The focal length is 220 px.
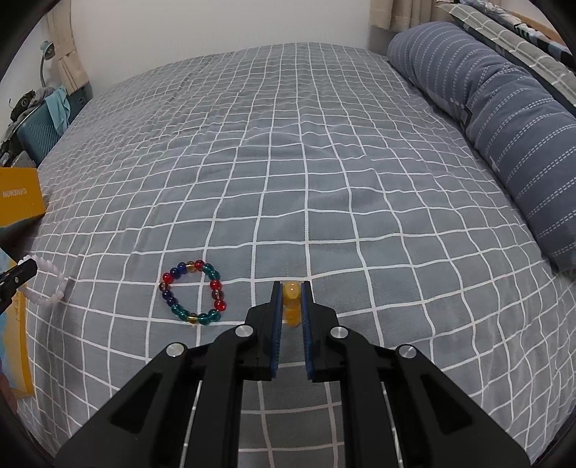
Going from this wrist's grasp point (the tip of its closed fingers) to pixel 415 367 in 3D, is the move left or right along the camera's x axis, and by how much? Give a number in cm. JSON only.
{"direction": "right", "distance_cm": 3.6}

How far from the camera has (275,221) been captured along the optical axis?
0.738 ft

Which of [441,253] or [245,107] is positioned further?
[245,107]

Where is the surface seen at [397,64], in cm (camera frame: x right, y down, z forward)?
(36.6, -60.0, 54.6)

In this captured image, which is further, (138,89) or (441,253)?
(138,89)

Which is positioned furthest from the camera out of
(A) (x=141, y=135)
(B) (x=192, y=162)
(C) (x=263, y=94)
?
(C) (x=263, y=94)

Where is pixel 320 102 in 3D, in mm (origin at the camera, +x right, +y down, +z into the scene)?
(59, -293, 427)

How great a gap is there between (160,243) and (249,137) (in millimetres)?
227

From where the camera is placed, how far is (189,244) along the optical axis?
0.684 feet

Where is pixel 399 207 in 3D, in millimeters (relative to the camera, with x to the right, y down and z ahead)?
(123, -32, 237)

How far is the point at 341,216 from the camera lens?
0.228 m

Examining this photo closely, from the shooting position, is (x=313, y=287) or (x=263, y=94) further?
(x=263, y=94)

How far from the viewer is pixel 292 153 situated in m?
0.307

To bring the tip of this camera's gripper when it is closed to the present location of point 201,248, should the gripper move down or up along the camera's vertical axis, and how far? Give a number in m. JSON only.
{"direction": "up", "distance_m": 0.023}

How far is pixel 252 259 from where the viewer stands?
197 mm

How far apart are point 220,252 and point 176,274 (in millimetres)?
49

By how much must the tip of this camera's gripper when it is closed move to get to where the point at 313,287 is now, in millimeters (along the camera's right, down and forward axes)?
(15, 8, 53)

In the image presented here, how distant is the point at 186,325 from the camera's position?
16.1cm

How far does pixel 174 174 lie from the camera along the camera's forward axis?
0.286m

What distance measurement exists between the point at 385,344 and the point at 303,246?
0.377 ft

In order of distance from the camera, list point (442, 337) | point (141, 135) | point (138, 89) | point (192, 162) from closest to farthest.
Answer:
point (442, 337)
point (192, 162)
point (141, 135)
point (138, 89)

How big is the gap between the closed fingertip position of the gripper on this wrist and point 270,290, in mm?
56

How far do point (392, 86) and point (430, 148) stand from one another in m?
0.368

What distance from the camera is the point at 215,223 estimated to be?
22.5cm

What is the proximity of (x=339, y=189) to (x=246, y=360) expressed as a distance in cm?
22.5

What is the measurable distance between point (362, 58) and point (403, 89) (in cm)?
24.1

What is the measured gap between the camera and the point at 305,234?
21.4 cm
